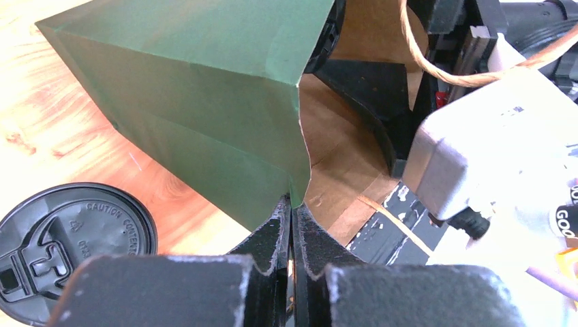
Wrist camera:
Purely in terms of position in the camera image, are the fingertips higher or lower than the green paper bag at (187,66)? lower
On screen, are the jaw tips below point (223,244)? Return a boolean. false
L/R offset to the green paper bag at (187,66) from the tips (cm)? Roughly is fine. left: 4
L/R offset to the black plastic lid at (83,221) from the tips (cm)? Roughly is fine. left: 13
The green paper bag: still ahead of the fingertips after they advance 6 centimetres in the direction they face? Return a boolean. false
